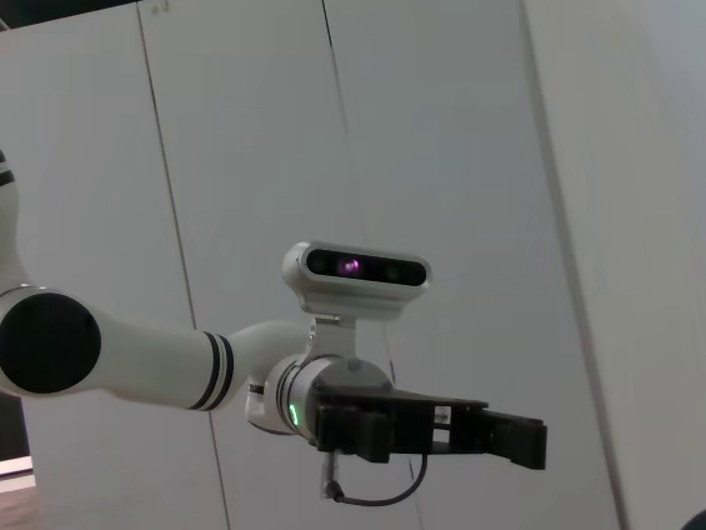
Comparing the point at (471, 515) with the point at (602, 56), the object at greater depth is the point at (471, 515).
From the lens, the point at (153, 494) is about 1.54 meters away.
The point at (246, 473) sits 1.53 meters from the camera.
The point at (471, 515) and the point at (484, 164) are 0.69 meters apart.
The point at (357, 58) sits 1.52 meters from the camera.
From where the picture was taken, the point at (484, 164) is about 1.48 meters away.
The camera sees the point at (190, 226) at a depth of 1.54 meters.
